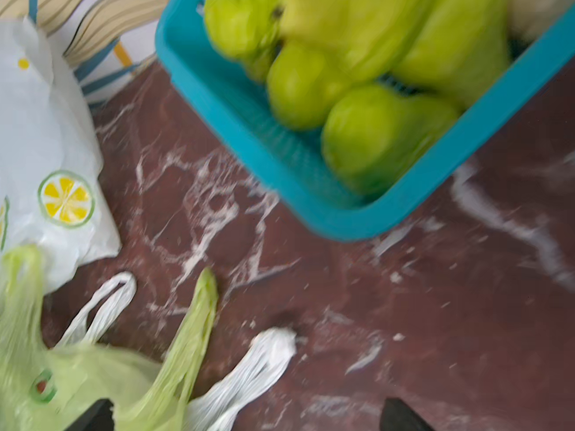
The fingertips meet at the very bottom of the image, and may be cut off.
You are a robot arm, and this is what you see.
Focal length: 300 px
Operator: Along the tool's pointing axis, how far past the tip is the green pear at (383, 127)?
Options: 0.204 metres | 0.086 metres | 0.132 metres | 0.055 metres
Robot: 0.132 metres
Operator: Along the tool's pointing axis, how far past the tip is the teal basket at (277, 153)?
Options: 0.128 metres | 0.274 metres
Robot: 0.128 metres
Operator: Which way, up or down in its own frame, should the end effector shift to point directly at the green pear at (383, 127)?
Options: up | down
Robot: up
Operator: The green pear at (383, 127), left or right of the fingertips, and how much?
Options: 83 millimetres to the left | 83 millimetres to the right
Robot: 83 millimetres to the right
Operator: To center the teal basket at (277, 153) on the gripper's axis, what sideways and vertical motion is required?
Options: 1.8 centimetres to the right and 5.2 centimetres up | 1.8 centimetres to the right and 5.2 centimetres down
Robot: 1.8 centimetres to the right and 5.2 centimetres up
